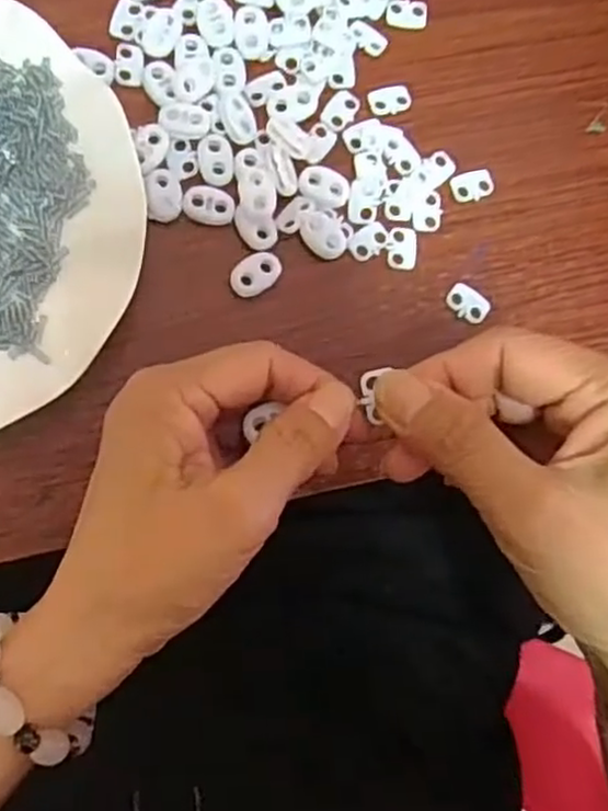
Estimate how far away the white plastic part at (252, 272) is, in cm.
32.3
